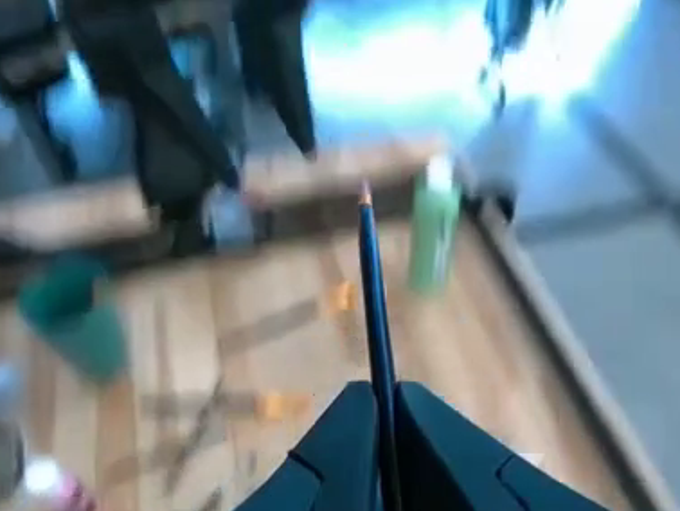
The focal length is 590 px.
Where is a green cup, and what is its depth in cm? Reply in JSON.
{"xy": [85, 346], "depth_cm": 59.6}
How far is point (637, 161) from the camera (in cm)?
224.5
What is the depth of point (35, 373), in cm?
66.6
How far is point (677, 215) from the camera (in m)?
2.05
